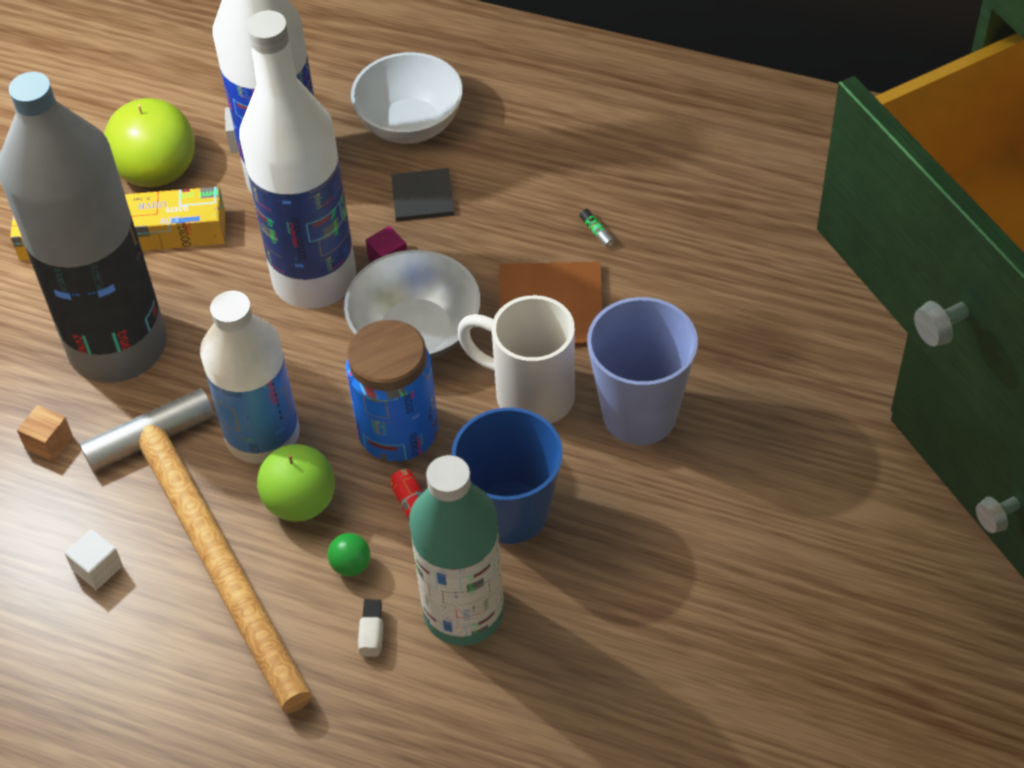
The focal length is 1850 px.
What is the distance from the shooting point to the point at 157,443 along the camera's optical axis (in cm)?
152.0

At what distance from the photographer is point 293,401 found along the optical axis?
1524 mm

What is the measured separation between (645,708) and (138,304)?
53.6 cm

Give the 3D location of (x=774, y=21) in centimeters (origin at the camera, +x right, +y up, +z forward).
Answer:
(25.7, 35.5, 180.9)

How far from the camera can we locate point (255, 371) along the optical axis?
1.441 m

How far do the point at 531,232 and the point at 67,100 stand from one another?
0.485 m

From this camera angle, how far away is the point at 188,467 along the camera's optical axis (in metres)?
1.536

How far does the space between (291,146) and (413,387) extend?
0.711ft

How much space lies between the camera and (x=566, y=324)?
1.512 meters

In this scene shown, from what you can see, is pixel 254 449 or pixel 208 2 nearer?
pixel 254 449

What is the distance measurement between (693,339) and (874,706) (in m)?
0.316

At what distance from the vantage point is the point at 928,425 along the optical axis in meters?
1.469

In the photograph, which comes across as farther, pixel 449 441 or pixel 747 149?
pixel 747 149

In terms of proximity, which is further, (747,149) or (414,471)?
(747,149)

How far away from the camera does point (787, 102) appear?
175.9cm

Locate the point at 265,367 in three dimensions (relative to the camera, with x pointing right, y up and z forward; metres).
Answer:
(-0.193, 0.013, 1.444)

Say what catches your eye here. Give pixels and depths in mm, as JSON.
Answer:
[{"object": "plug", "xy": [371, 628], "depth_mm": 1421}, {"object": "block", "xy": [93, 559], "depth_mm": 1452}]

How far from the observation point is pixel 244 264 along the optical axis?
1.664m
